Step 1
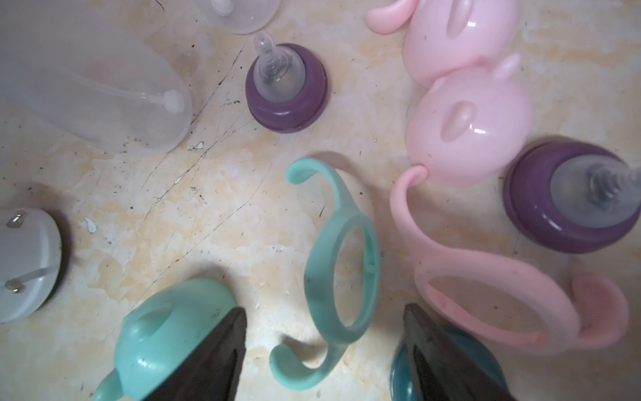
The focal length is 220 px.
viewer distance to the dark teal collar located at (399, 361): 143 mm
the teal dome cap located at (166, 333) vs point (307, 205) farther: point (307, 205)
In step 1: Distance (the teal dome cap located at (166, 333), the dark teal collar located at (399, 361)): 140 mm
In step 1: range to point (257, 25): 202 mm
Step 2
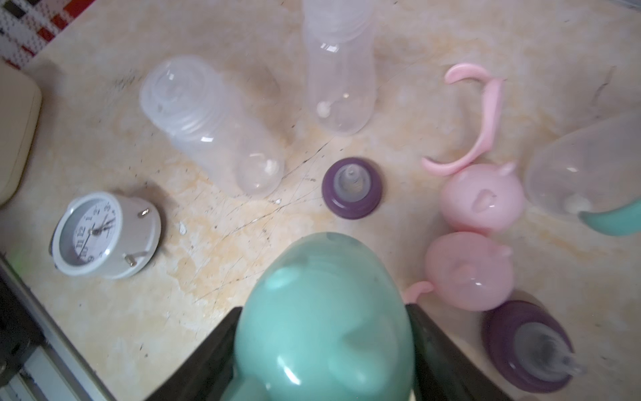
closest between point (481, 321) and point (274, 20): point (481, 321)
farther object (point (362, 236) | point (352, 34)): point (362, 236)
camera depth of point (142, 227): 240 mm
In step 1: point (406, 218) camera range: 133 mm
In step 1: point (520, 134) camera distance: 125 mm
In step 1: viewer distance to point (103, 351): 177 mm
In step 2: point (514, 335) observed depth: 195 mm
